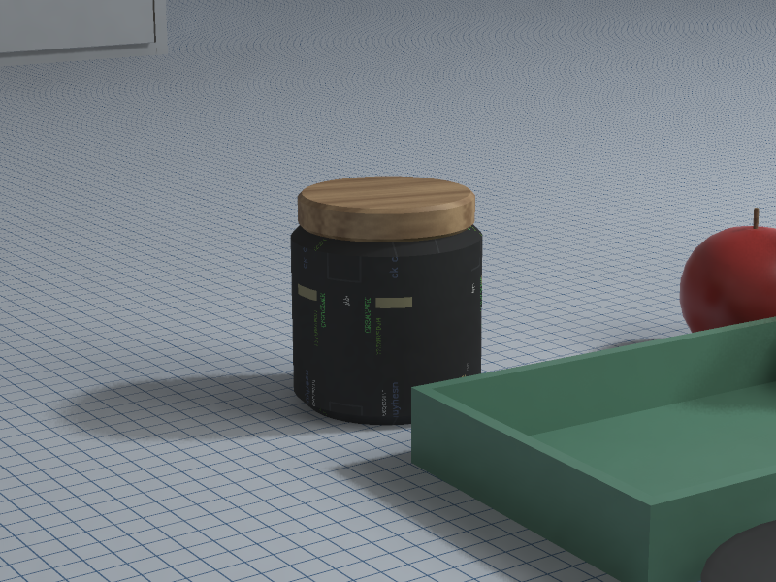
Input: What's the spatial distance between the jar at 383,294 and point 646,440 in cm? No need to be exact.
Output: approx 13 cm
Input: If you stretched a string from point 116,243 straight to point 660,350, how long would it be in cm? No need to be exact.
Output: Roughly 46 cm.
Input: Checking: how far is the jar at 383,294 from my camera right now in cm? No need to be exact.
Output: About 69 cm.
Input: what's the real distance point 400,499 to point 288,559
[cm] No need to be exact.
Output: It comes to 7 cm.
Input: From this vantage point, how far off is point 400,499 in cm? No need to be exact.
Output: Maybe 63 cm.
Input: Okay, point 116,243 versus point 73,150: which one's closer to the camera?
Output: The closer one is point 116,243.
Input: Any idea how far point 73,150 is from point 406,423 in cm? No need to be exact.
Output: About 79 cm, straight-line.
